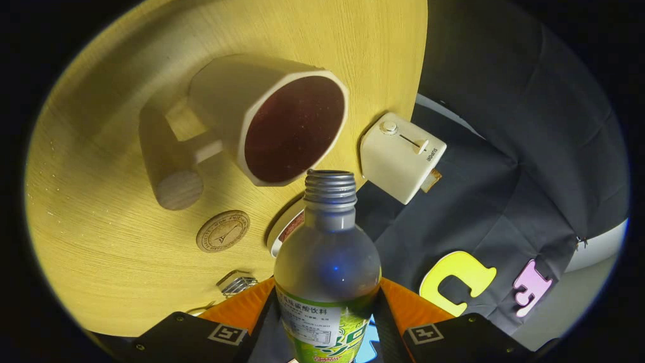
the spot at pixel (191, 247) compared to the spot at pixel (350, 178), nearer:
the spot at pixel (350, 178)
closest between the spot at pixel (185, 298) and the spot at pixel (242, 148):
the spot at pixel (242, 148)
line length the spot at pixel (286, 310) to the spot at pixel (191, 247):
0.210 m
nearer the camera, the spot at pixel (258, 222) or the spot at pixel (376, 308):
the spot at pixel (376, 308)
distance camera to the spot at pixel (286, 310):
0.099 m
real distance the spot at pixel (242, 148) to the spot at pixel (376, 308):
0.132 m
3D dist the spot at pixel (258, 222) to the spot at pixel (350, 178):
0.279 m
